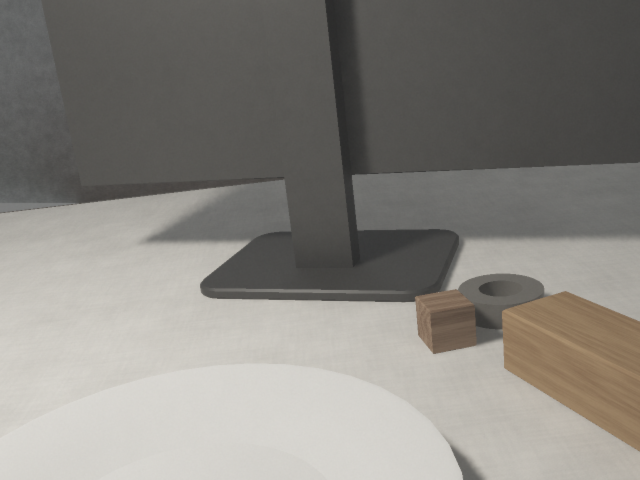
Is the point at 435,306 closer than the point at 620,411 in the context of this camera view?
No

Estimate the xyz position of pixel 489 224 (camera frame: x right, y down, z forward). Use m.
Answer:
(0.179, -0.016, 0.748)

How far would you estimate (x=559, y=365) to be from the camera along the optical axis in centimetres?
39.8

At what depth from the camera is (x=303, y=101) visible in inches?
23.68

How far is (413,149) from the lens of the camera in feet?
2.008

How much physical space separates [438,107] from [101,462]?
1.249 feet

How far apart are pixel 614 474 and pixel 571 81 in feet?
1.066

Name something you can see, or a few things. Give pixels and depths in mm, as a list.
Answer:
- monitor (342,113): 611 mm
- cube (446,321): 476 mm

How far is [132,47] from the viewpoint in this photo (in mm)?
665

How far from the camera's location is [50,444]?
394 millimetres

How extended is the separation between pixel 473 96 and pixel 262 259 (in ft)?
0.827

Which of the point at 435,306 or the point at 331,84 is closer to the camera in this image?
the point at 435,306

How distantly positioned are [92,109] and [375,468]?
49.5 cm

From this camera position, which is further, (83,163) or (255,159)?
(83,163)

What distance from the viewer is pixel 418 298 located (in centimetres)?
49.6

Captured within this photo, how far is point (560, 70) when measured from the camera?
556 millimetres

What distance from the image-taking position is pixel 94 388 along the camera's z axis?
490 mm

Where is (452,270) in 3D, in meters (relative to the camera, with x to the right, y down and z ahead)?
(0.118, 0.027, 0.630)
